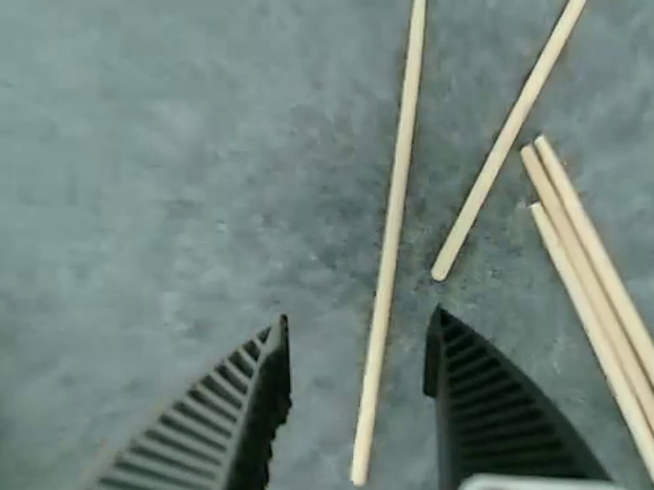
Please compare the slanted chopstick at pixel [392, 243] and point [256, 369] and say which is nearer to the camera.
Point [256, 369]

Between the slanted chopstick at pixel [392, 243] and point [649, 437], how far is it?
0.103 m

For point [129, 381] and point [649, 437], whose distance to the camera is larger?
Point [129, 381]

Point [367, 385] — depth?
0.202 m

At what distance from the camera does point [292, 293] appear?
0.215 m

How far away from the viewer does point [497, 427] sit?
0.091 m

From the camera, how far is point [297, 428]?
0.206 m

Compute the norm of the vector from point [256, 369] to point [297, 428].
0.107 m

